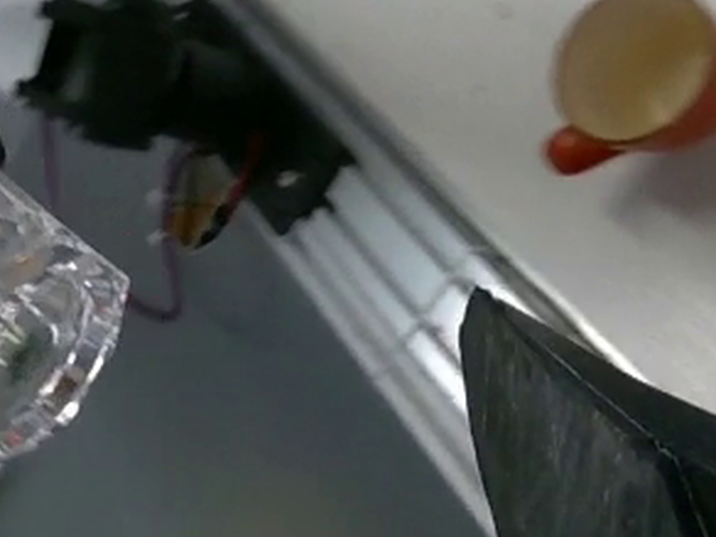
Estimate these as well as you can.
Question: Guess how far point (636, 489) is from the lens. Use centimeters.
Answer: Depth: 9.1 cm.

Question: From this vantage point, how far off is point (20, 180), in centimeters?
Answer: Depth: 79.9 cm.

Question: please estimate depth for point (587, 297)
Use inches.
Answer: Estimated at 17.5 in.

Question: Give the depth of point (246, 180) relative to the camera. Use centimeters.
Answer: The depth is 60.1 cm.

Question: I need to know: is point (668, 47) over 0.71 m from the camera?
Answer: no

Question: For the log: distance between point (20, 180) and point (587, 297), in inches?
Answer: Looks like 21.0 in.

